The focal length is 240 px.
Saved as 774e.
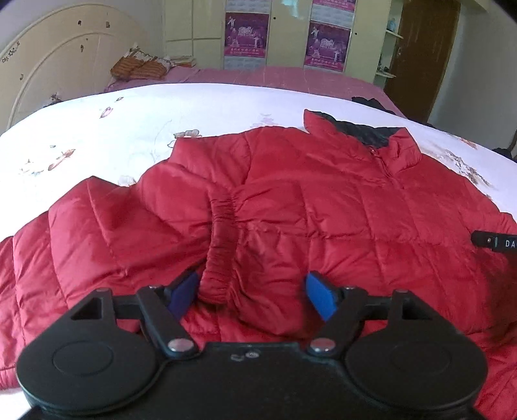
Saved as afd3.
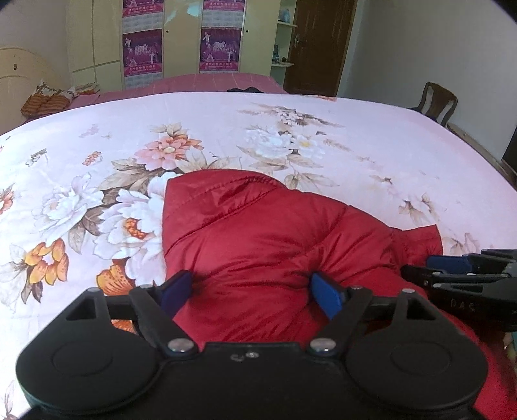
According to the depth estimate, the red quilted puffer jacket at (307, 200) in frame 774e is 17.8 centimetres from the camera.
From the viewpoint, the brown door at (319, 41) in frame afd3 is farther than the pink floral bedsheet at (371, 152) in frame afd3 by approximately 195.2 centimetres.
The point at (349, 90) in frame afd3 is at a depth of 277.3 centimetres.
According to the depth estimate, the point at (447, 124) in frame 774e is 214.3 centimetres from the camera.
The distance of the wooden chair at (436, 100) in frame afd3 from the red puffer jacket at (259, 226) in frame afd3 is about 242.2 centimetres.
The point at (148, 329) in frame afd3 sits 6.8 centimetres from the camera.
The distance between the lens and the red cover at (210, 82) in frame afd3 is 144.3 centimetres.
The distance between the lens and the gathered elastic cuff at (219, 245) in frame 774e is 14.7 centimetres.
